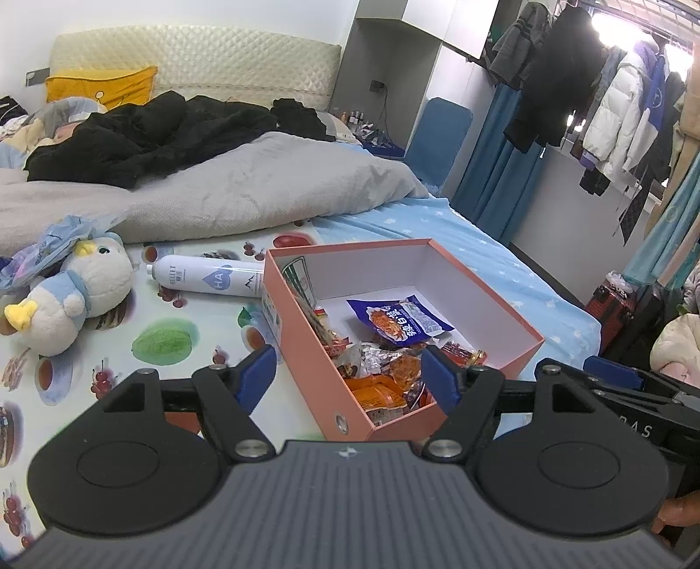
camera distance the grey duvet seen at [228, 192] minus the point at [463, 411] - 600 mm
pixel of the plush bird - [70, 298]
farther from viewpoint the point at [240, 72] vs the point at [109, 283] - the point at [240, 72]
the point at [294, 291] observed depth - 503 mm
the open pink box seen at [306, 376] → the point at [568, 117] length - 1680 mm
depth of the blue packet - 544 mm
